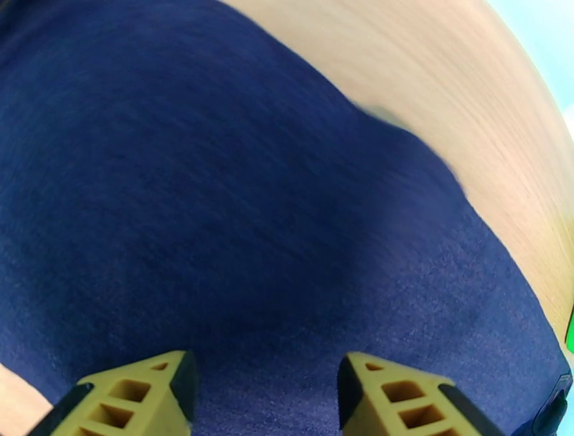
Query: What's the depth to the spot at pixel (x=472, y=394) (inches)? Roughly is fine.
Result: Maybe 5 in.
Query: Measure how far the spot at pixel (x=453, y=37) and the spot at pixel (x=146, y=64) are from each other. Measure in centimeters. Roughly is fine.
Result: It comes to 18 cm.
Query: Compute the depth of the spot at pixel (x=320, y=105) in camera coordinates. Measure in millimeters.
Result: 106 mm, roughly.
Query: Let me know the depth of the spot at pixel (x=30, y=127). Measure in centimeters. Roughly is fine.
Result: 8 cm, roughly.
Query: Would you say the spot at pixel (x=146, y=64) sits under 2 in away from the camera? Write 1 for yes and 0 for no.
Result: 0
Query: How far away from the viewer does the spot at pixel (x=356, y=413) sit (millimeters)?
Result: That's 68 mm.
